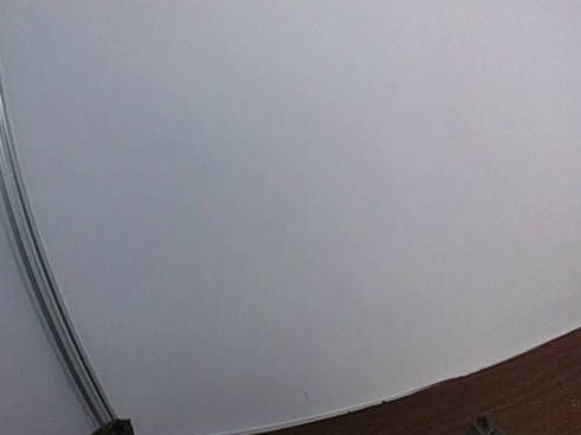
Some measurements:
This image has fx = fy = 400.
The surface at (147, 321) vs the surface at (403, 385): is the first one nearer the camera?
=> Yes
I'd like to know the distance between the surface at (394, 249) and the surface at (403, 385).
=> approx 0.232 m
Find the real distance, not the image one, between the surface at (147, 321) and the surface at (534, 215).
=> My estimate is 0.583 m.
